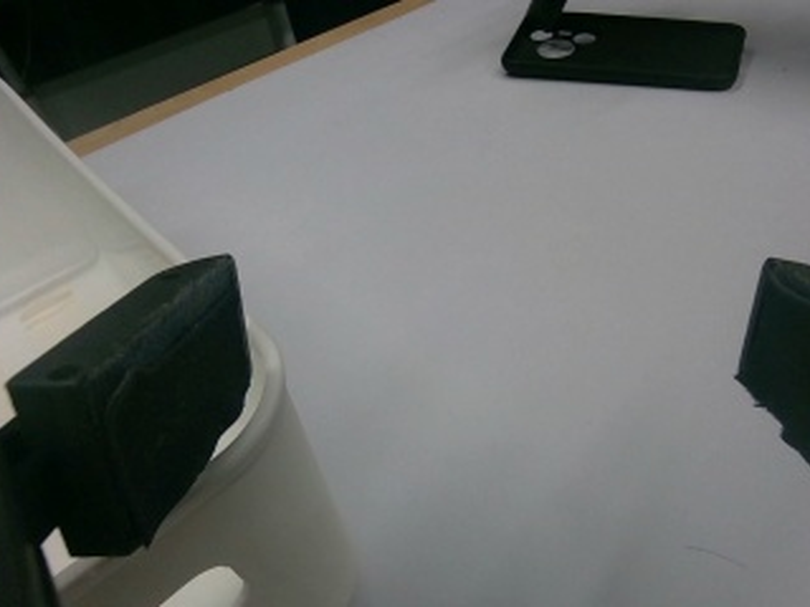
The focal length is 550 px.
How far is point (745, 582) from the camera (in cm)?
15.2
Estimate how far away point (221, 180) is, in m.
0.352
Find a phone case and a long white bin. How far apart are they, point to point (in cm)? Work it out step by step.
Phone case: pixel (629, 49), depth: about 41.6 cm
Long white bin: pixel (36, 254), depth: about 28.3 cm
Offset across the image: about 38.7 cm
Depth offset = 41.6 - 28.3 = 13.3 cm
Straight-line distance = sqrt(offset across the image^2 + depth offset^2) = sqrt(38.7^2 + 13.3^2) = 40.9 cm
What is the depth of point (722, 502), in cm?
16.9
